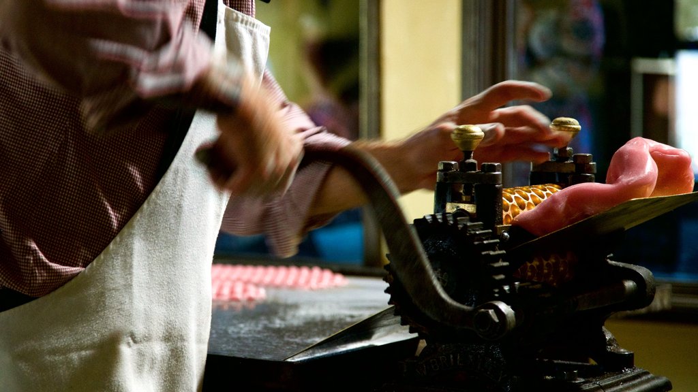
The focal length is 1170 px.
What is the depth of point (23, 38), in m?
1.133
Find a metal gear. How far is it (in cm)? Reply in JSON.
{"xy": [453, 271], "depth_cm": 130.2}
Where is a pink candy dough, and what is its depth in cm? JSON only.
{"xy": [617, 188], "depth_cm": 132.0}
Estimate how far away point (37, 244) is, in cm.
134.5
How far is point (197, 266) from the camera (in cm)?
146.1
